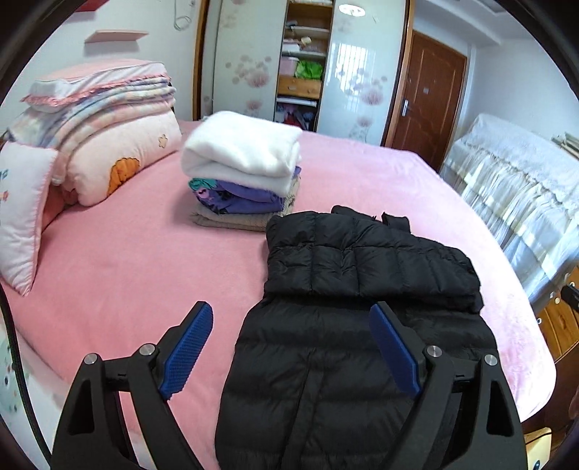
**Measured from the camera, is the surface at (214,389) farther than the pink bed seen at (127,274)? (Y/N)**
N.

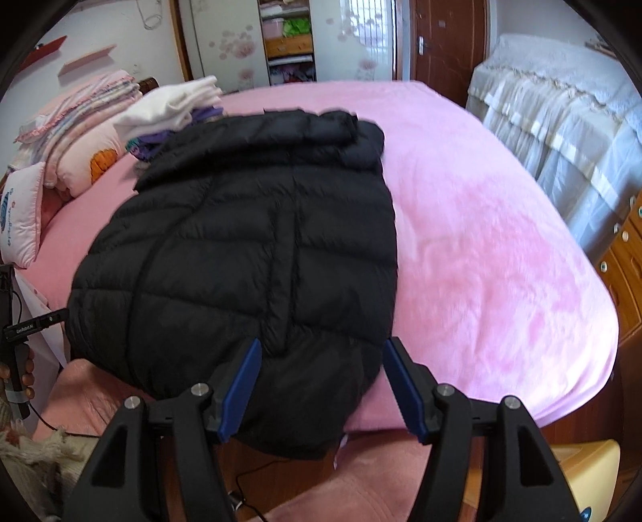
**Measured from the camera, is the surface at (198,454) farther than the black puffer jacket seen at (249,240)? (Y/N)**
N.

